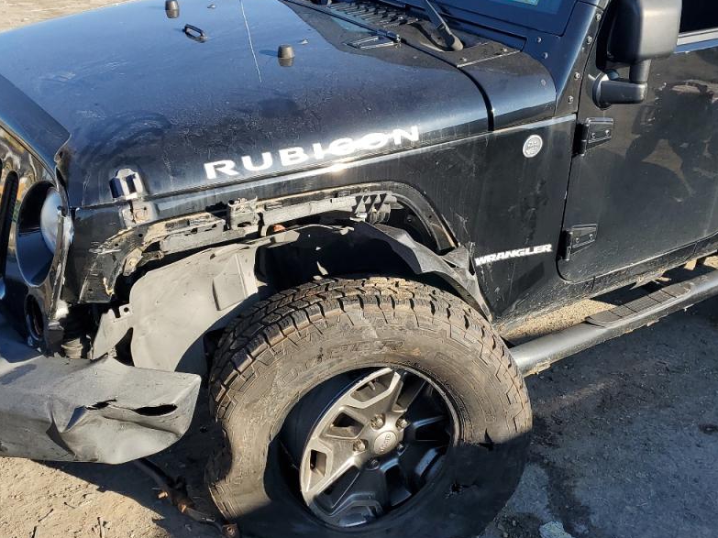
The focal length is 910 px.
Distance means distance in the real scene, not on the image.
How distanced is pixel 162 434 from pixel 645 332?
2729 mm

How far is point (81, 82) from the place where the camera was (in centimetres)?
274

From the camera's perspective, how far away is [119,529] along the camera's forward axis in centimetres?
306

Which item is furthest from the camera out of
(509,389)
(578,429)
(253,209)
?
(578,429)

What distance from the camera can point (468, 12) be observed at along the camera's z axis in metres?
3.03

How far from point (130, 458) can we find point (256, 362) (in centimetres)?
41

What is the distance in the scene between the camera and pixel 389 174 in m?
2.58

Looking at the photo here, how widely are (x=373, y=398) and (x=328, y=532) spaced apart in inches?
17.9

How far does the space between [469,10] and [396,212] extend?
0.82m

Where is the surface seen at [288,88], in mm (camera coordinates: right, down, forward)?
(-204, -524, 2612)

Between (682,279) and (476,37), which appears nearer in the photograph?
(476,37)

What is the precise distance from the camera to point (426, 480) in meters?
2.96

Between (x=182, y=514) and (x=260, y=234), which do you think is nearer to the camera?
(x=260, y=234)

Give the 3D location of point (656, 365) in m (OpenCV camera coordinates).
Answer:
(1.36, 0.44, 4.11)

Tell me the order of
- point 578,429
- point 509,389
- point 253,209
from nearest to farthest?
point 253,209
point 509,389
point 578,429

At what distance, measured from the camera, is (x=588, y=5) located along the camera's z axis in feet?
9.06

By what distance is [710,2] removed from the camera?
3300mm

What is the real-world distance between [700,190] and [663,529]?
1.24 m

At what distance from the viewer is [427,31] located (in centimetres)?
299

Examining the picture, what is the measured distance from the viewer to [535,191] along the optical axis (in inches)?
113

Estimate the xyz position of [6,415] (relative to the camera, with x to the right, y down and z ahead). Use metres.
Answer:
(-0.89, 0.37, 2.34)

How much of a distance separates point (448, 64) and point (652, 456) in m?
1.75

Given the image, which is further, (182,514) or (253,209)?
(182,514)
